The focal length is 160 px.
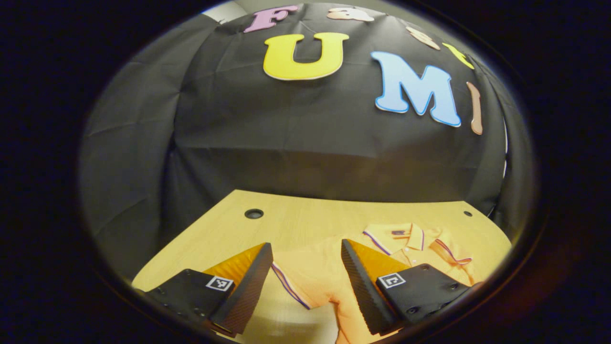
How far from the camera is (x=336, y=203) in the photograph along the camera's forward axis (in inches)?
20.16

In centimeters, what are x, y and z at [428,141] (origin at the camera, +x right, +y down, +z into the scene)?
(46.6, -15.5, 42.6)

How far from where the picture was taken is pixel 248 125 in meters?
0.508

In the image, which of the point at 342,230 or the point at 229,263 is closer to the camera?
the point at 229,263

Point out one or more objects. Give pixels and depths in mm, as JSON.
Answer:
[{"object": "wooden table", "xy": [305, 224], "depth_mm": 387}, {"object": "orange polo shirt", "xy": [330, 282], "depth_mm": 205}]

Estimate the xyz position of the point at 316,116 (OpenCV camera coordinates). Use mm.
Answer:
(36, -231, 474)

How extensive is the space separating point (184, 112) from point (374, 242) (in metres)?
0.976

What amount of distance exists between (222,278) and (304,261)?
0.751 feet

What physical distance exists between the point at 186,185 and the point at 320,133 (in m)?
0.711

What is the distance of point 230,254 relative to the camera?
0.244 metres

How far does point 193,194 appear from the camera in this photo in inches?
24.78

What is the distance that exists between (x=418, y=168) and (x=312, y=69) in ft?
1.918

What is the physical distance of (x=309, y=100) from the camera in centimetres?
46.5

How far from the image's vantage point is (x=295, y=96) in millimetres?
467

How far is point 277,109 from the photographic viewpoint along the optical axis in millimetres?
484

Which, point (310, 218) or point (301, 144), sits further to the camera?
point (301, 144)

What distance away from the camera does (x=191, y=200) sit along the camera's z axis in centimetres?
64.0

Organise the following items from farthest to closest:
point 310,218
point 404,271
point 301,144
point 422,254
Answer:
point 301,144
point 310,218
point 422,254
point 404,271
